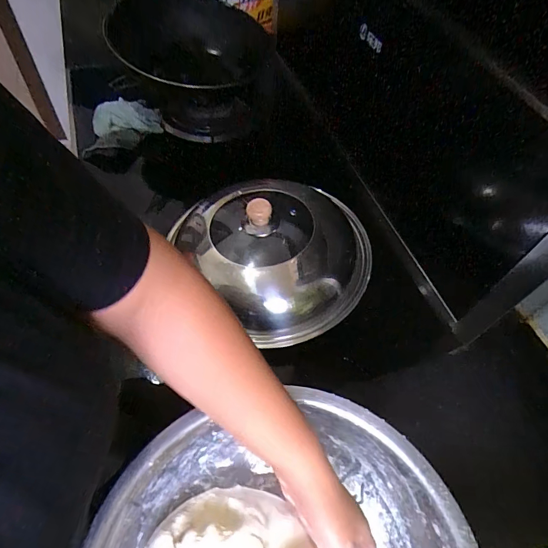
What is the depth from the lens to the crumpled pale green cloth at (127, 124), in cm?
79.4
